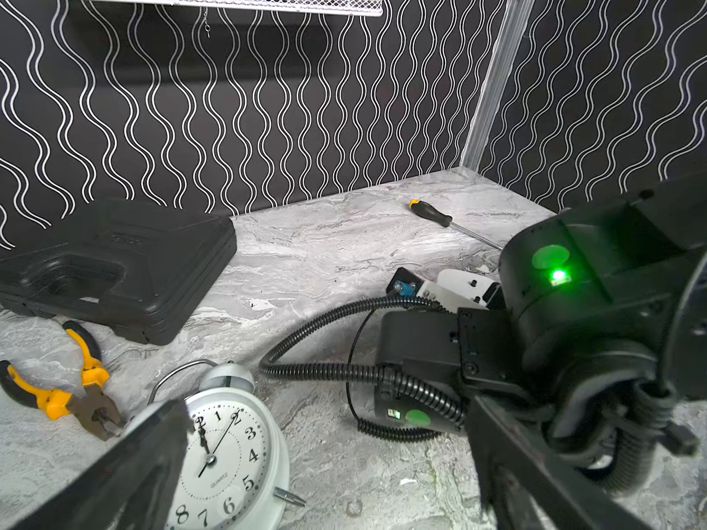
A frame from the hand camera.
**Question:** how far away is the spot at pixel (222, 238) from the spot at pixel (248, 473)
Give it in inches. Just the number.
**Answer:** 10.7

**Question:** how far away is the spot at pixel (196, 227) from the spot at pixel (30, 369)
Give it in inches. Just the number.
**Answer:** 8.8

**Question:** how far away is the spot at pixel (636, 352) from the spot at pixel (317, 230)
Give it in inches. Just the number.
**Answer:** 17.9

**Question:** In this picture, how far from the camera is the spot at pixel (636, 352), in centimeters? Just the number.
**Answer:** 13.8

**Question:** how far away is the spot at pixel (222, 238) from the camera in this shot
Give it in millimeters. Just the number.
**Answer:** 397

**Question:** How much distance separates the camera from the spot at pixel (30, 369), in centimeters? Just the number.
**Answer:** 29.6

